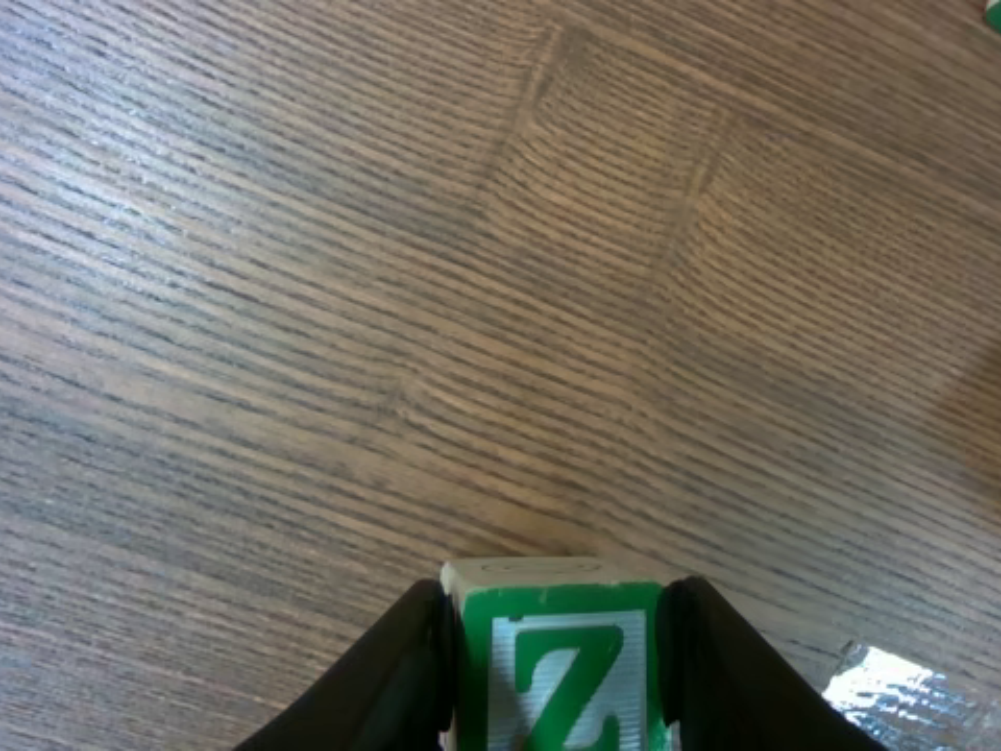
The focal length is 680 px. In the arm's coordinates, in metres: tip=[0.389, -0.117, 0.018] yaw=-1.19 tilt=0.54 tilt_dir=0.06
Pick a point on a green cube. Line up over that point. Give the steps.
Green cube: at (557, 653)
Going straight down, the gripper lands at: (558, 617)
Offset right in the picture: about -0.002 m
Offset up in the picture: about -0.002 m
Picture right, in the arm's axes = (cos(yaw), sin(yaw)) = (cos(-1.19), sin(-1.19)) = (0.372, -0.928)
Picture up, in the arm's axes = (-sin(yaw), cos(yaw)) = (0.928, 0.372)
Move = offset right * picture right + offset up * picture up = -0.002 * (0.372, -0.928) + (-0.002) * (0.928, 0.372) = (-0.003, 0.001) m
Target = tip + move = (0.389, -0.117) + (-0.003, 0.001) = (0.386, -0.116) m
Distance to move = sqrt((-0.003)^2 + 0.001^2) = 0.003 m
Lined up already (within 0.02 m)? 0.003 < 0.02, so yes
